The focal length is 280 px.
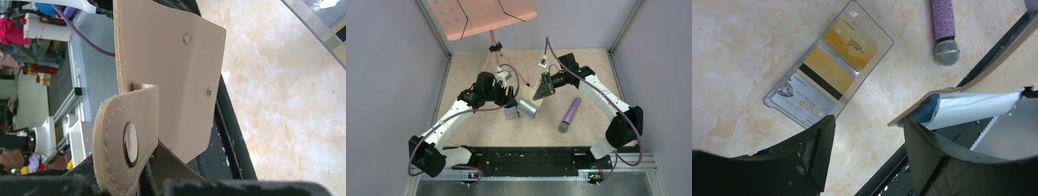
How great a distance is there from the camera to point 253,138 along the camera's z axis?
1.321 ft

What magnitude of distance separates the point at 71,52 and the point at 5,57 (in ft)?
8.068

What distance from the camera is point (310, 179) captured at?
34.2 centimetres

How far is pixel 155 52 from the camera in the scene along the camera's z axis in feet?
0.418

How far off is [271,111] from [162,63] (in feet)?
0.924

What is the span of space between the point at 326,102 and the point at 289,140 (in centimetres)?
6.3

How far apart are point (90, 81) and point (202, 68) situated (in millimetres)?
727

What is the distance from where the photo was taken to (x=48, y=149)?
1.025 metres

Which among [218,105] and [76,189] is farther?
[218,105]

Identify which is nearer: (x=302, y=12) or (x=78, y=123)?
(x=302, y=12)

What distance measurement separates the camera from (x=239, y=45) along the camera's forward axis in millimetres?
421

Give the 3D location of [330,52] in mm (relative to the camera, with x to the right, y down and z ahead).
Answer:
(157, -46, 296)

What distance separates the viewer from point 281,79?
1.213 feet

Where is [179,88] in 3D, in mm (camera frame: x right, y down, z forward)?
(3, -5, 152)

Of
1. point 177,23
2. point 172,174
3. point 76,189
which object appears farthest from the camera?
point 177,23

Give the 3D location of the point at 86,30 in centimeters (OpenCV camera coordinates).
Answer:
(-28.3, -22.2, 88.9)

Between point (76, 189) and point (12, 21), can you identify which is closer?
point (76, 189)

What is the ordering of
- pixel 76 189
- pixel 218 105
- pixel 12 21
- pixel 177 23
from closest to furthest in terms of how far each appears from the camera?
pixel 76 189 < pixel 177 23 < pixel 218 105 < pixel 12 21

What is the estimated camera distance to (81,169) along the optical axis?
80mm

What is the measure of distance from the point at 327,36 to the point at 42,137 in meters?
1.011

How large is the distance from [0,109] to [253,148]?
19.478ft

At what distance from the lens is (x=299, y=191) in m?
0.035

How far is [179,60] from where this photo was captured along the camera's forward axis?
15.1cm
